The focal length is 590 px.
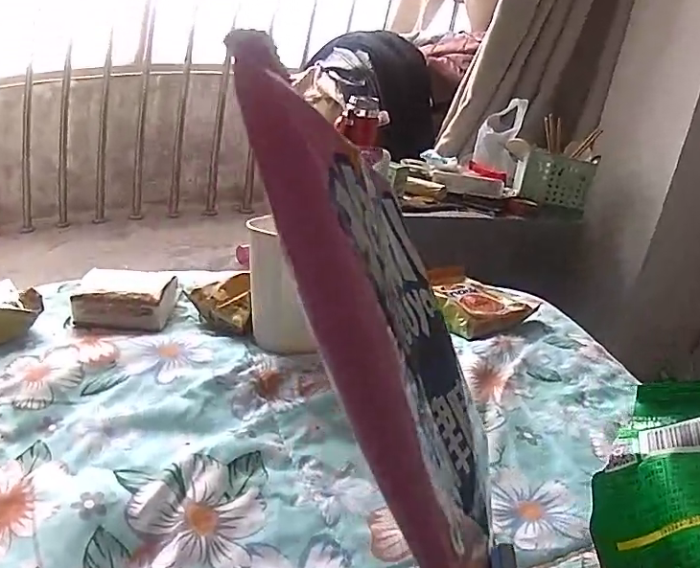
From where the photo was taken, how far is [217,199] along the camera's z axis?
92.42 inches

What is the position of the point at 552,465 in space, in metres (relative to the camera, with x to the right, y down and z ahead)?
(0.119, 0.106, 0.321)

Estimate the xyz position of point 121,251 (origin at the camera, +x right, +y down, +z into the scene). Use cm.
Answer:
(-77.0, -14.1, 189.3)

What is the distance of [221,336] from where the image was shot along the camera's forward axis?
417 mm

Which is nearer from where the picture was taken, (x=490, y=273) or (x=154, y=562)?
(x=154, y=562)

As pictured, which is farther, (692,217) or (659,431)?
(692,217)

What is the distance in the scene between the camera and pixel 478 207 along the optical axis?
48.16 inches

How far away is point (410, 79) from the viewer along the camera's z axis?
1.591 meters

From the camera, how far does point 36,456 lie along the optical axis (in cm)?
28.5

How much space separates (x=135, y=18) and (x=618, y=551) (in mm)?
2223

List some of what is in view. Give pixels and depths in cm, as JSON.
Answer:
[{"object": "quilted turquoise floral cloth blanket", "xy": [79, 510], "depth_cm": 24.5}]

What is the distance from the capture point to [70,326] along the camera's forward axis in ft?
1.367

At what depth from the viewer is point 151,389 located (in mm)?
345

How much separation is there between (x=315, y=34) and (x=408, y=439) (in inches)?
92.68

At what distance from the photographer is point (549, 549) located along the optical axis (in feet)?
0.852

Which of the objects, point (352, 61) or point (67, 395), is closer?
point (67, 395)

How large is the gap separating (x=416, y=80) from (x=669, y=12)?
0.705m

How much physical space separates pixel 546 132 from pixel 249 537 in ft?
4.294
